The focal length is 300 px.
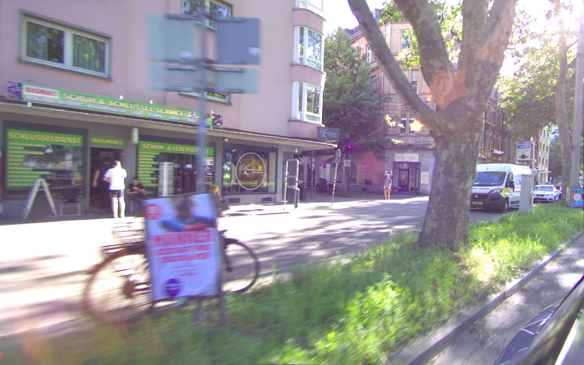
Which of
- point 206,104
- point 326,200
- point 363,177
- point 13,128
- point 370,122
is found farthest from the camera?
point 363,177

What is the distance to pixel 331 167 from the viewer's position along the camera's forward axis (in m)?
35.2

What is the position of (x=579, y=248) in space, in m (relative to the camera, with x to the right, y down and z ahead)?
(6.65, 1.52, 6.89)

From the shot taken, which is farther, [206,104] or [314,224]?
[314,224]

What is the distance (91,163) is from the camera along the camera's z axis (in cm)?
1445

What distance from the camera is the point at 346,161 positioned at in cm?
2681

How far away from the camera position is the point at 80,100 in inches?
368

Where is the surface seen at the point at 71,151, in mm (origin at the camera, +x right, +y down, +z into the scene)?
(-6984, -858, 9743)

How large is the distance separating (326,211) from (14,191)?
34.9 ft

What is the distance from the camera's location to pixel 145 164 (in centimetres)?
1122

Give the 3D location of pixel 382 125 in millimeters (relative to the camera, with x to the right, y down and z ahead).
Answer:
(7128, -3878, 22830)

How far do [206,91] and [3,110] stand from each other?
956 cm

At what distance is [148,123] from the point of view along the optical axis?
34.3 feet

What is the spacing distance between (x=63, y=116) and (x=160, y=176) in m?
3.45

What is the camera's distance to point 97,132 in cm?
995

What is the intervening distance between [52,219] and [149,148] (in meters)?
3.83

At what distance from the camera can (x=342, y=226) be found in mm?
9440

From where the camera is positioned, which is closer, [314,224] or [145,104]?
[314,224]

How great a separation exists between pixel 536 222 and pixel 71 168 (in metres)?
14.1

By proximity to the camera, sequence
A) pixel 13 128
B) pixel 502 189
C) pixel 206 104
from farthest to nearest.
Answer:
pixel 502 189 → pixel 13 128 → pixel 206 104

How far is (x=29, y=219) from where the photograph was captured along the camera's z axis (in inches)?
334

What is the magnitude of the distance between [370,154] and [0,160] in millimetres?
26364

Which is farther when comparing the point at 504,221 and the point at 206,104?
the point at 504,221
